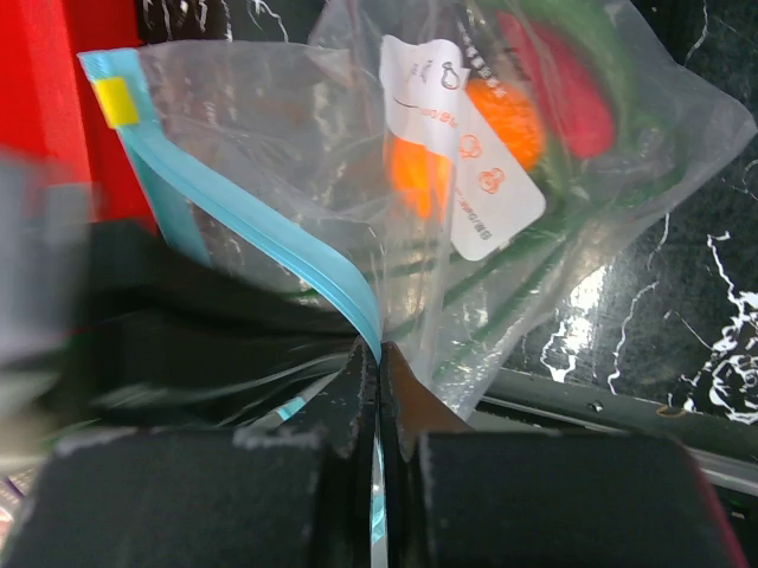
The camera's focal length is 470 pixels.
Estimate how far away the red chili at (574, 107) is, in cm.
27.7
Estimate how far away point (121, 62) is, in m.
0.147
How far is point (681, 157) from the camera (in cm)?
26.3
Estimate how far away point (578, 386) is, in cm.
34.0
